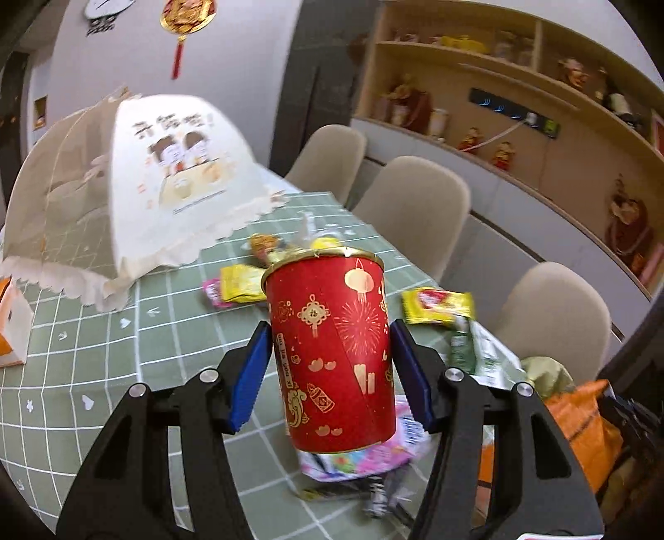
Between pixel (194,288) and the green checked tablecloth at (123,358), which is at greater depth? pixel (194,288)
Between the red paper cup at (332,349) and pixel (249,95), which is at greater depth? pixel (249,95)
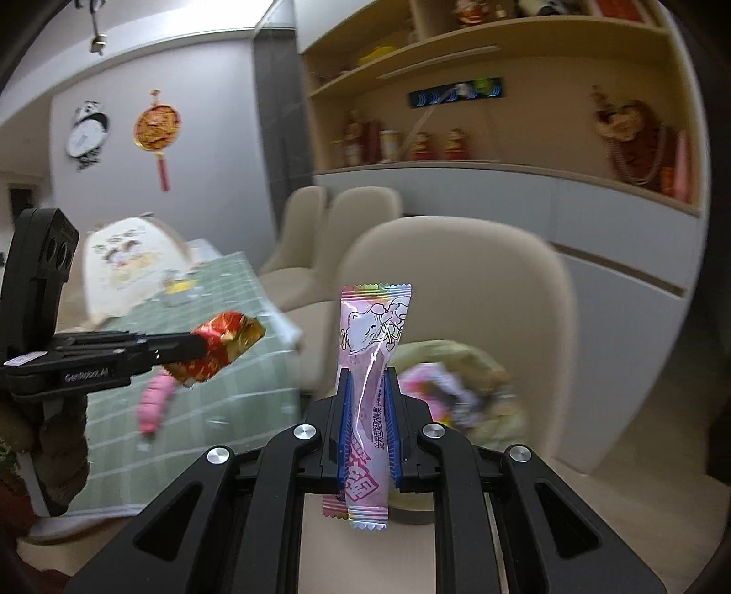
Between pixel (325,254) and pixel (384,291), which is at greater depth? pixel (325,254)
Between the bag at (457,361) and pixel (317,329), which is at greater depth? pixel (317,329)
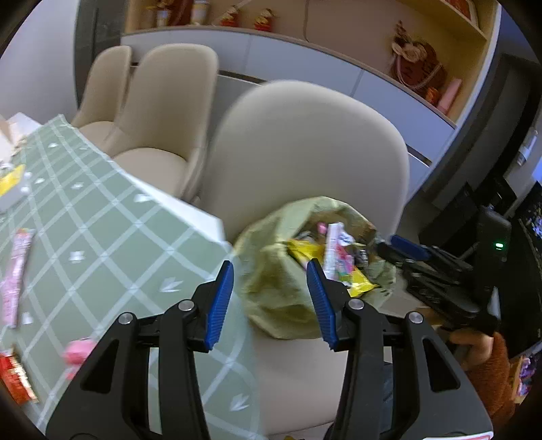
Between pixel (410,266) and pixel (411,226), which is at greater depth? pixel (411,226)
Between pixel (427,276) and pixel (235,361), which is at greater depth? pixel (427,276)
